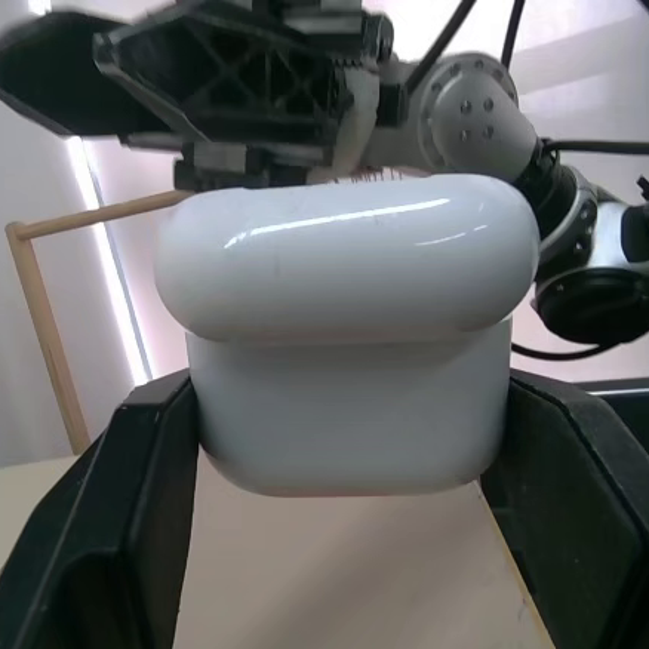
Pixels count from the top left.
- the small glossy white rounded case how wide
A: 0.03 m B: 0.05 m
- B
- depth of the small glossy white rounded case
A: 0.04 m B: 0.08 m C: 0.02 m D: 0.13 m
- B
